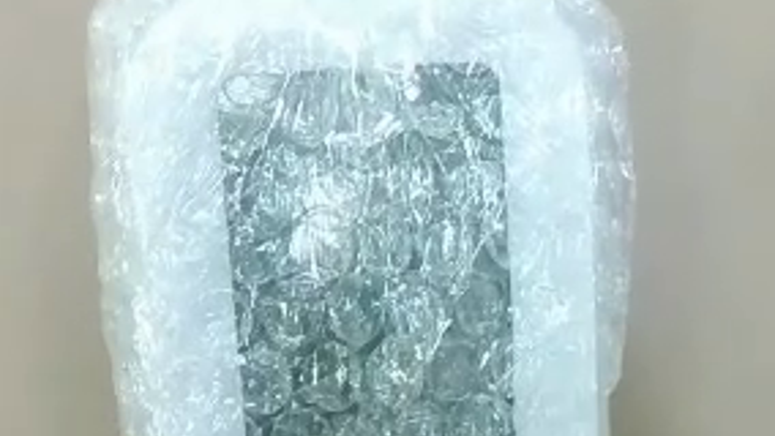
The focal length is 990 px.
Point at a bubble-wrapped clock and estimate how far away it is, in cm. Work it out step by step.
Position in the image: (358, 85)
Edges: (115, 369), (619, 355)
Size in the image = sqrt((619 - 115)^2 + (369 - 355)^2) = 504 px
Physical size ≈ 7.7 cm
Depth = focal length * physical size / size in the image = 990 * 7.7 / 504 = 15.1 cm
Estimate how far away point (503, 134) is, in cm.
14.0
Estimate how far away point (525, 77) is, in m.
0.139
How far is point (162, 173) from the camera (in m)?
0.138
